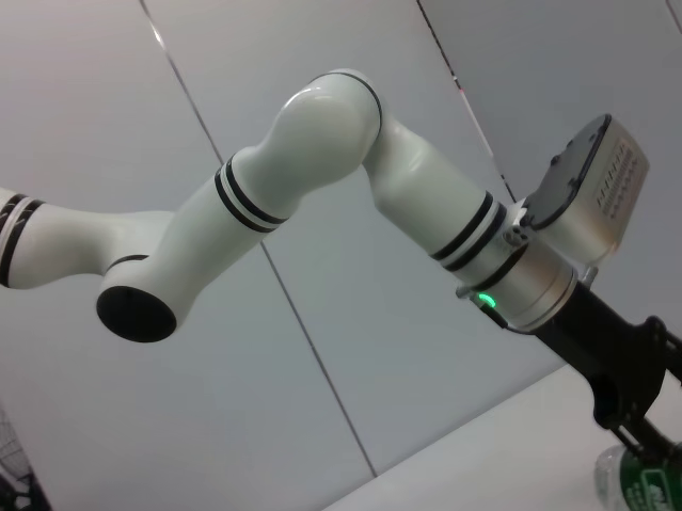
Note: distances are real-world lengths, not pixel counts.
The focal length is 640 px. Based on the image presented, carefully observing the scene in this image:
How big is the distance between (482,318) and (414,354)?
0.125 meters

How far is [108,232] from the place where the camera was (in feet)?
1.787

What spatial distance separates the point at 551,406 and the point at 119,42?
783 millimetres

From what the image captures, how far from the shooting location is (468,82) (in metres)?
1.021

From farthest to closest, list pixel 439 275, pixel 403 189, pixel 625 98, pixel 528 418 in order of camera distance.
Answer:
pixel 439 275
pixel 528 418
pixel 625 98
pixel 403 189

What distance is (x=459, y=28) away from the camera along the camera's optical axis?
0.986m

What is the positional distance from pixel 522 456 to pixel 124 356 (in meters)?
0.532

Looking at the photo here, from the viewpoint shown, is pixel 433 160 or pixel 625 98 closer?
pixel 433 160

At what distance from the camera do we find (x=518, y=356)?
1.006 m

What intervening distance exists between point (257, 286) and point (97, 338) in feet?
0.737

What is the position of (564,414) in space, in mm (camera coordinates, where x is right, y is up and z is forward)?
(284, -203, 826)

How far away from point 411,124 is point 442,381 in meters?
0.400

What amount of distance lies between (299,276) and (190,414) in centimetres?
24.3

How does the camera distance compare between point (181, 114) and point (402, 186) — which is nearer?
point (402, 186)

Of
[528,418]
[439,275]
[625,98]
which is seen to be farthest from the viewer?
[439,275]

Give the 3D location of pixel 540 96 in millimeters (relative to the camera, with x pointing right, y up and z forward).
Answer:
(274, 219, 892)

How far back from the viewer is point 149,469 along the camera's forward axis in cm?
88.1

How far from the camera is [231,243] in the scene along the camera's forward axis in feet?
1.662

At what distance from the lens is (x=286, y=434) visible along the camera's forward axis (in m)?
0.921

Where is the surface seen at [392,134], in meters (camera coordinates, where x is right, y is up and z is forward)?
(0.038, 0.090, 0.479)

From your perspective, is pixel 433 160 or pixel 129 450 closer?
pixel 433 160

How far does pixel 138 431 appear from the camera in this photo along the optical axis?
0.882m

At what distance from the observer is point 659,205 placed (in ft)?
2.586
